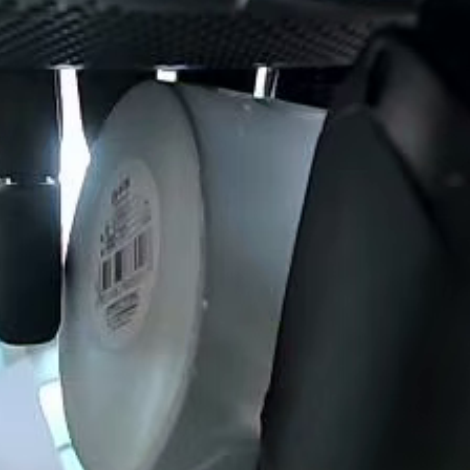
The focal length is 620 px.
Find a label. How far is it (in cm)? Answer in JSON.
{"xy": [126, 242], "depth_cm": 9.6}
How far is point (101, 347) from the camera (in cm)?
10.2
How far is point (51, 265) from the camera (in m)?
0.13
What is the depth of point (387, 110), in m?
0.05
